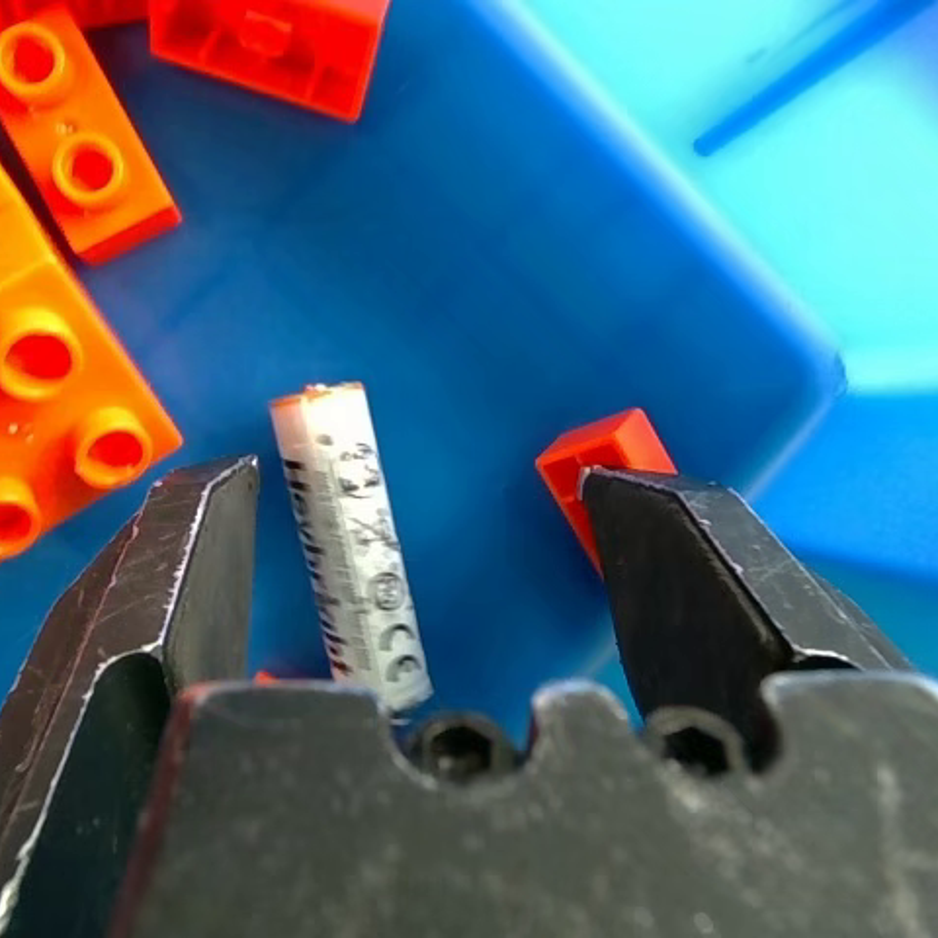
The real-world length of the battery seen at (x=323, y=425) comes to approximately 5 centimetres.
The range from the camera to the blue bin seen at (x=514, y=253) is 13 centimetres.
